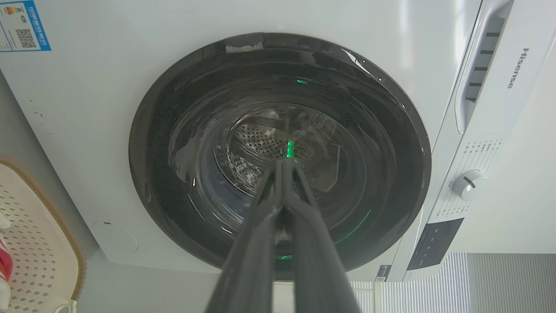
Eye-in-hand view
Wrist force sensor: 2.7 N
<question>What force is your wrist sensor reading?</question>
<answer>My wrist sensor is reading 2.7 N.</answer>
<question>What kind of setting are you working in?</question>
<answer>Indoors, likely a laundry area.</answer>
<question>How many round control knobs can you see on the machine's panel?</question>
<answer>There is one round knob on the panel.</answer>
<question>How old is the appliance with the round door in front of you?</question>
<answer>Can't tell from the photo.</answer>
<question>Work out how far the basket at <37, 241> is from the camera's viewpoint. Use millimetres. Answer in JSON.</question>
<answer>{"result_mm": 402}</answer>
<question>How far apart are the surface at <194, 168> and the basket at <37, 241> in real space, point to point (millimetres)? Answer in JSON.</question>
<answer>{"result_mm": 274}</answer>
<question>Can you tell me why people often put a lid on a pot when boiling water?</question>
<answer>A lid traps heat, so the water boils faster.</answer>
